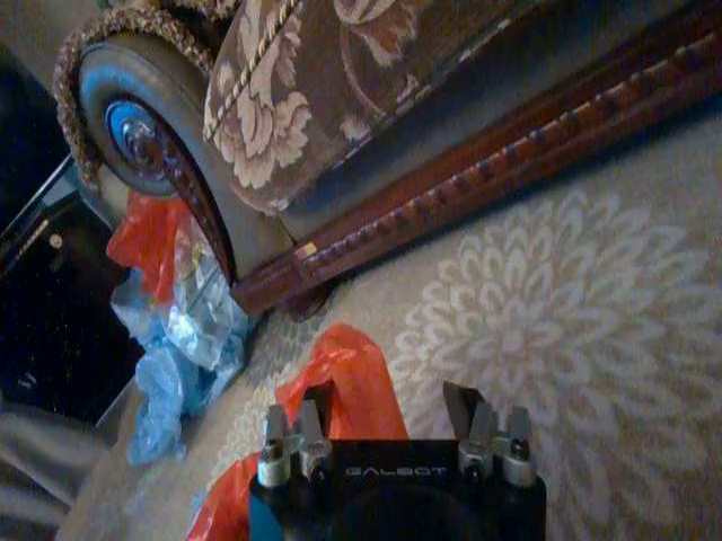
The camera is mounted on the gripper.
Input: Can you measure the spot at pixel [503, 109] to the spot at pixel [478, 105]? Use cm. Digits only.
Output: 3.4
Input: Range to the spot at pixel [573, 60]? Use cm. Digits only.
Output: 45.0
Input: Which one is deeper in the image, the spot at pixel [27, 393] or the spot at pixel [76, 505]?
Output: spot at pixel [27, 393]
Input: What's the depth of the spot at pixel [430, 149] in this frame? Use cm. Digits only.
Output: 57.2
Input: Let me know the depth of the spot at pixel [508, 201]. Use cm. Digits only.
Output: 67.5
